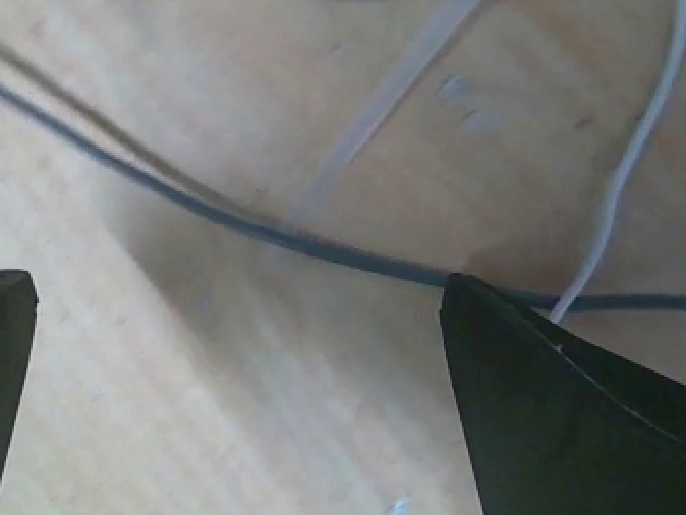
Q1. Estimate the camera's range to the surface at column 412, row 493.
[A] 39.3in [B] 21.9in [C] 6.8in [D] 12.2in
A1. C

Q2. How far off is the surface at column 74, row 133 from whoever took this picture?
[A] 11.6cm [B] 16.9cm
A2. B

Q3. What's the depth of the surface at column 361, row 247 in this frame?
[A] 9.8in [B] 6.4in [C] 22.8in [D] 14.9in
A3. B

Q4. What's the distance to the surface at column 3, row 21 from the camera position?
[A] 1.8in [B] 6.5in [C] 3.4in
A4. B

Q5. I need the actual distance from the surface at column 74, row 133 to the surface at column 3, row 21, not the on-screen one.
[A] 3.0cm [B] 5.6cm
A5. A

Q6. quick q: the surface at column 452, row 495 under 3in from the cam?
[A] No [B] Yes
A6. A

